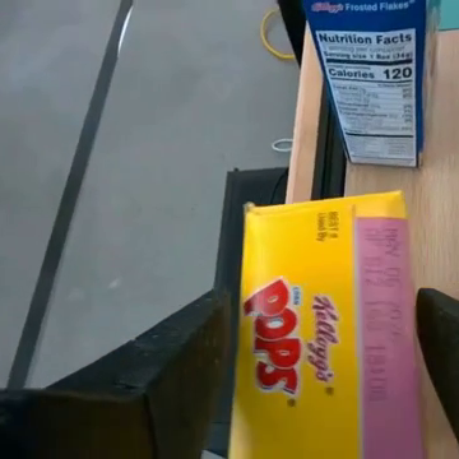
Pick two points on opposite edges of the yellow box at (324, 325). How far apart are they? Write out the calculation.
True span ≈ 4.0 cm
Edge pixels: (239, 325), (413, 325)
Span in the image = 413 - 239 = 174 px
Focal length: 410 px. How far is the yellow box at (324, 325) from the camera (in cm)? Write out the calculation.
Depth = focal length × true span / span in the image = 410 × 4.0 / 174 = 9.4 cm
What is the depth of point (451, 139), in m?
0.230
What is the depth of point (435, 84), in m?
0.236
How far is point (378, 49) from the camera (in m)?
0.150
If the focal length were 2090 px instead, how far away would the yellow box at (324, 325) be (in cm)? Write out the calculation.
Depth = focal length × true span / span in the image = 2090 × 4.0 / 174 = 48.0 cm
